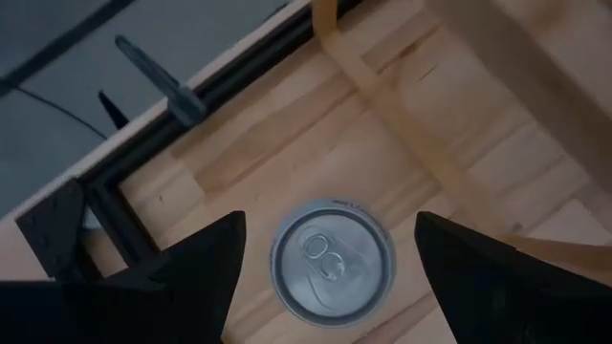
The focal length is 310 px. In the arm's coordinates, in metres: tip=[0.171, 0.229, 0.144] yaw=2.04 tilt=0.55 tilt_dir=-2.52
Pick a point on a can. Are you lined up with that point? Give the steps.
Can: pixel (332, 252)
Going straight down, the gripper lands at: (337, 230)
Offset right in the picture ≈ -0.002 m
Offset up in the picture ≈ -0.010 m
Picture right, in the arm's axes = (cos(yaw), sin(yaw)) = (cos(2.04), sin(2.04)) = (-0.452, 0.892)
Picture up, in the arm's axes = (-sin(yaw), cos(yaw)) = (-0.892, -0.452)
Move = offset right × picture right + offset up × picture up = -0.002 × (-0.452, 0.892) + (-0.010) × (-0.892, -0.452) = (0.010, 0.003) m
New position = tip + move = (0.171, 0.229) + (0.010, 0.003) = (0.181, 0.232) m
Distance to move = √(0.010² + 0.003²) = 0.010 m
Lined up (within 0.02 m)? 0.010 < 0.02, so yes
